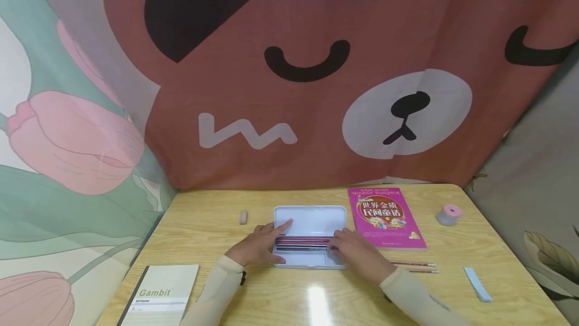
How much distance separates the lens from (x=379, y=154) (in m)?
0.64

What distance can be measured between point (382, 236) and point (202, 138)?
0.60m

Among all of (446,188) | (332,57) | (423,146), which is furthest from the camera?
(446,188)

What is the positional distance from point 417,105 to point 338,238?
41.9 cm

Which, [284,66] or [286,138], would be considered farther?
[286,138]

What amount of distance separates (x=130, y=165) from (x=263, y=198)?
1.318 feet

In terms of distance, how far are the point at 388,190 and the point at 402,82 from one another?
38.3 cm

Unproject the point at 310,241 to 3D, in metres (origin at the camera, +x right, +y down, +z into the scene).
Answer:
(0.064, 0.243, 0.602)

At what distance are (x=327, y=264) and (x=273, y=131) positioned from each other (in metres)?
0.41

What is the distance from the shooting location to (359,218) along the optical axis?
64.3cm

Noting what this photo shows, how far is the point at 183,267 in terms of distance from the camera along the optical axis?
1.858 feet

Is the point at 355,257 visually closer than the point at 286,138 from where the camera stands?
Yes

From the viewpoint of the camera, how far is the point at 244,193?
2.527ft

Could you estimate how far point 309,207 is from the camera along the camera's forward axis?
605 mm

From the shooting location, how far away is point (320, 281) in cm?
51.6

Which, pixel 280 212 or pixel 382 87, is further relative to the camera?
pixel 280 212

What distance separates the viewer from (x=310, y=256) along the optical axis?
554mm

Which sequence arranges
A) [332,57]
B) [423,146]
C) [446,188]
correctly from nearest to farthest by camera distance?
[332,57] → [423,146] → [446,188]

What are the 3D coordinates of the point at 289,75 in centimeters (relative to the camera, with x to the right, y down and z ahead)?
(0.5, -22.4, 49.5)

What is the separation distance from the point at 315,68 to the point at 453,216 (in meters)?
0.57

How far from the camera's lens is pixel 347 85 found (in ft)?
1.64

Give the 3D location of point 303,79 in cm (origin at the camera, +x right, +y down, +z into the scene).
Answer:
(3.6, -21.6, 49.8)

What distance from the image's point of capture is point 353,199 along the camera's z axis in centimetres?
70.2
